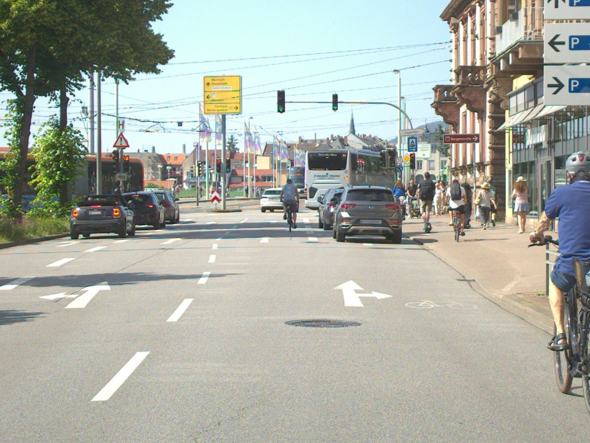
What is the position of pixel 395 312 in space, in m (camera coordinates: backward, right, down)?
(-17.13, 1.21, 1.08)

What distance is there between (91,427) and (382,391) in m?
2.51

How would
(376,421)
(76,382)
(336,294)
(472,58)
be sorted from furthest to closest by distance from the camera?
(472,58), (336,294), (76,382), (376,421)

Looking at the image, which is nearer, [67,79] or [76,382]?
[76,382]

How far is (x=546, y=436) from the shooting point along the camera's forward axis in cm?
877

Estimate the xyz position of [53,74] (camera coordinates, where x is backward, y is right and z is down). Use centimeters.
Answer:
(-4535, -767, -463)

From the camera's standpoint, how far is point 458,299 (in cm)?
1929

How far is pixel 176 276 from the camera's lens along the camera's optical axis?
23.0 m

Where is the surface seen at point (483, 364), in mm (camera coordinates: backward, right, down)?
(-12258, 1626, 1221)

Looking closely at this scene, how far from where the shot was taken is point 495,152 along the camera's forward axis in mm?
60827

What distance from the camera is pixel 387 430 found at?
346 inches

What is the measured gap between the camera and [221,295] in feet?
62.8

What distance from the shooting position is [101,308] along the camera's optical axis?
17590 mm

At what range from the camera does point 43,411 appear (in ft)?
31.3

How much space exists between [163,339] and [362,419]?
189 inches

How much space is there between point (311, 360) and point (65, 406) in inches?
119

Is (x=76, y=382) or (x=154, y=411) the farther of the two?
(x=76, y=382)

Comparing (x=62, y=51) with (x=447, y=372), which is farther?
(x=62, y=51)

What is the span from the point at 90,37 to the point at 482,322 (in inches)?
1128

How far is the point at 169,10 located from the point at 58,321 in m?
30.8

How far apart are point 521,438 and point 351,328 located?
642cm

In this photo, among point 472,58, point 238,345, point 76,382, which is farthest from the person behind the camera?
point 472,58

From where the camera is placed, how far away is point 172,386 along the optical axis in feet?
34.6
